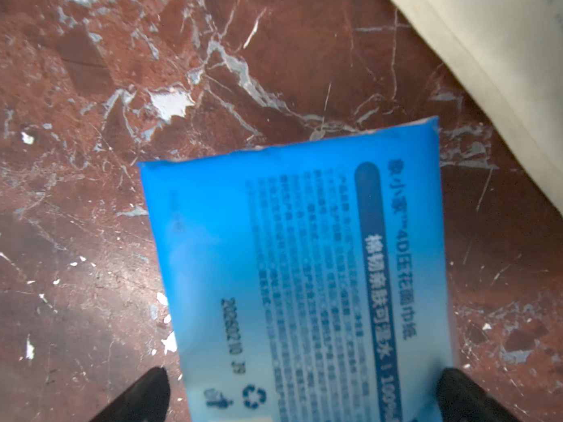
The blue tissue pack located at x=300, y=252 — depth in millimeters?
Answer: 78 mm
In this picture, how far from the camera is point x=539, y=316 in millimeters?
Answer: 145 mm
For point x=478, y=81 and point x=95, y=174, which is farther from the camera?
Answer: Point x=95, y=174
